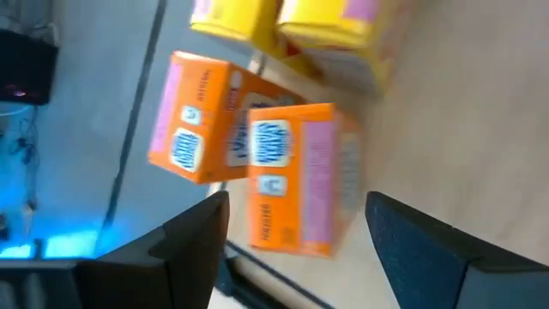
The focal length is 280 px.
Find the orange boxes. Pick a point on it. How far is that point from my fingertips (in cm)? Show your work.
Where the fingertips would meet: at (302, 205), depth ≈ 11.0 cm
Orange boxes: at (292, 185), depth ≈ 11.8 cm
Forward = object depth − fingertip depth = 11.8 − 11.0 = 0.8 cm
Right of the fingertips ≈ -0.4 cm
Down from the fingertips ≈ -0.7 cm
Total distance = √(forward² + right² + down²) = √(0.8² + (-0.4)² + (-0.7)²) = 1.1 cm
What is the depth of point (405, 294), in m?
0.08
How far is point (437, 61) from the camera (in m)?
0.21
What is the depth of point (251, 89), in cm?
16.9
